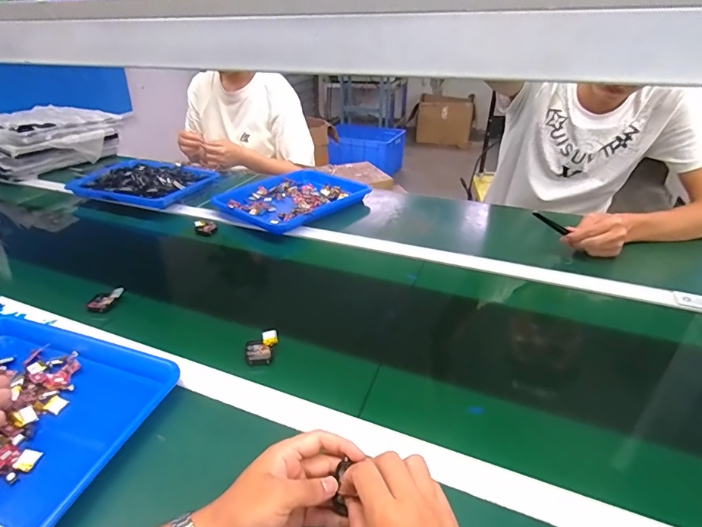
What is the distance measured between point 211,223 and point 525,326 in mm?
800

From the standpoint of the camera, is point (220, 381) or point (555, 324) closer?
point (220, 381)

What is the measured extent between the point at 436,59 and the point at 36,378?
547mm

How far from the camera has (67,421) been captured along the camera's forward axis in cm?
45.7

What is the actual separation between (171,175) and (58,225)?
461mm

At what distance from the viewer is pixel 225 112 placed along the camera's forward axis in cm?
125.5

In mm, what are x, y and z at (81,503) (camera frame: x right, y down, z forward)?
(-245, 217, 369)

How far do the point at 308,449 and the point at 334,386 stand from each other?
0.166m

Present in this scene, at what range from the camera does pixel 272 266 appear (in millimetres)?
1384

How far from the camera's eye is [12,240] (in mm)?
1168

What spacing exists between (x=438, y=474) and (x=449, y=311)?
714 mm

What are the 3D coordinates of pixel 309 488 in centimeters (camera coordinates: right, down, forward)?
(-3.6, 18.6, 35.3)

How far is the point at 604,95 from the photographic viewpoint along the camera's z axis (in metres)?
0.882

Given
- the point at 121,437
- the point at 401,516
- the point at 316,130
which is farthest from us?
the point at 316,130

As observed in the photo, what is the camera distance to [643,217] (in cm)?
85.0

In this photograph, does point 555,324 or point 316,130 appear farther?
point 316,130

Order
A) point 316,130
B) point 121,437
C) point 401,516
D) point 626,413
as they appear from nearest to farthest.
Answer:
point 401,516, point 121,437, point 626,413, point 316,130

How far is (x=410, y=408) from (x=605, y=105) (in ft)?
2.482

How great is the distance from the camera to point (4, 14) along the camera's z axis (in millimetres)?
382

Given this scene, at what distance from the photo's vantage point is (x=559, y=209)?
1.065 metres

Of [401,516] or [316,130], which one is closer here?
[401,516]

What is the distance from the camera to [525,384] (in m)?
1.042

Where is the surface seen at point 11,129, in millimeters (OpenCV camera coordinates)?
(-899, -354, 1056)
